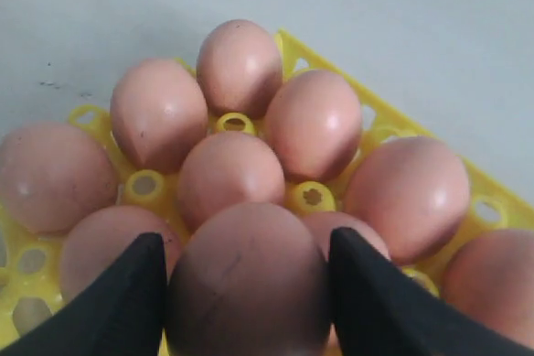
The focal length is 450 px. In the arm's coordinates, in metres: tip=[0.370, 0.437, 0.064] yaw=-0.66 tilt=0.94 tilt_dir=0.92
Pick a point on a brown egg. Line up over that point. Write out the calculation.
Brown egg: pixel (246, 295)
Spot straight below the gripper: (245, 265)
Error right in the image: about -0.001 m
Error up in the image: about -0.012 m
Image right, in the arm's axes = (cos(yaw), sin(yaw)) = (cos(-0.66), sin(-0.66)) = (0.790, -0.613)
Image up, in the arm's axes = (-sin(yaw), cos(yaw)) = (0.613, 0.790)
Move = error right * image right + error up * image up = -0.001 * (0.790, -0.613) + (-0.012) * (0.613, 0.790) = (-0.008, -0.009) m
Target = tip + move = (0.370, 0.437) + (-0.008, -0.009) = (0.362, 0.428) m
Length of the move = sqrt((-0.008)^2 + (-0.009)^2) = 0.012 m
Lined up before moving (within 0.02 m)? 0.012 < 0.02, so yes
